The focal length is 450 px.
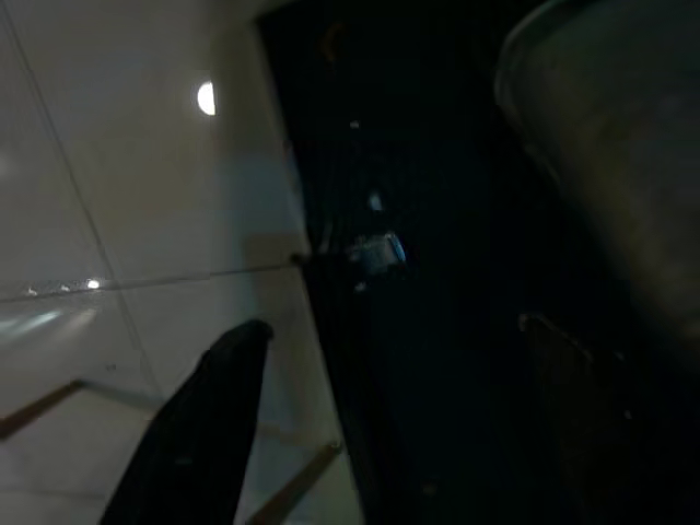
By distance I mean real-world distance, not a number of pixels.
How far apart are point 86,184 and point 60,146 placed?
87mm

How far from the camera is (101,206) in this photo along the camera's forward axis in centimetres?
85.8

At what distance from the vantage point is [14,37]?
0.821 metres

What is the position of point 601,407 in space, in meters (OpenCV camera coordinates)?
(0.044, 0.026, 0.079)

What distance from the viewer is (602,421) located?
7.7 centimetres

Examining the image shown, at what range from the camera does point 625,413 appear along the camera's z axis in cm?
7.5

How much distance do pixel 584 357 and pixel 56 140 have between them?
1015 millimetres

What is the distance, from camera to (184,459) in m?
0.072

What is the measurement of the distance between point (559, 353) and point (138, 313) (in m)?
0.942

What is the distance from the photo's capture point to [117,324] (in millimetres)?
921

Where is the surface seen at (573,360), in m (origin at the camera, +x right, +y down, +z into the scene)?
(0.044, 0.020, 0.089)

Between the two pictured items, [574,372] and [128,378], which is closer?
[574,372]

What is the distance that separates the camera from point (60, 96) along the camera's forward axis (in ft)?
2.717

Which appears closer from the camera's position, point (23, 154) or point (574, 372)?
point (574, 372)

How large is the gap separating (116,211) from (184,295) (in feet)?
0.683

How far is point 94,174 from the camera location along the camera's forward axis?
0.848 m

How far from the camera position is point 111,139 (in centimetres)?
82.5

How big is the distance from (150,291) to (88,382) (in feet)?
1.037

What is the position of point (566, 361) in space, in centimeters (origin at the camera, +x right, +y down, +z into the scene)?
(4.3, 2.0, 9.1)

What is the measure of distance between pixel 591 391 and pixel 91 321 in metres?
1.055
